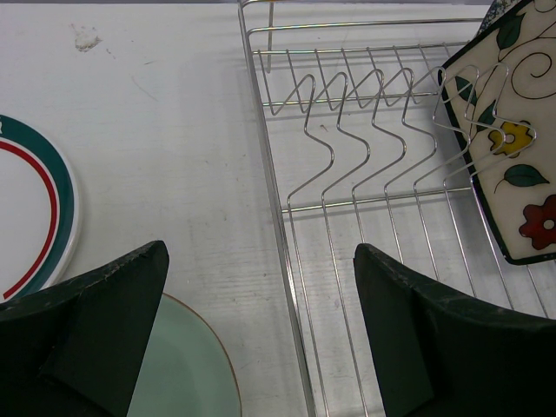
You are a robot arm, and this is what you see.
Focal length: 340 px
The z-distance from the camera to pixel [288, 87] is 37 cm.
Seen from the camera, pixel [539, 221] lies at a depth of 28 cm.
Of pixel [135, 41] and pixel [169, 289], the camera is farther from pixel [135, 41].
In camera coordinates, pixel [485, 135] has a depth of 32 cm.
From the viewpoint of this photo, pixel [350, 250] is 32 cm away.
The depth of pixel [195, 194] is 32 cm.
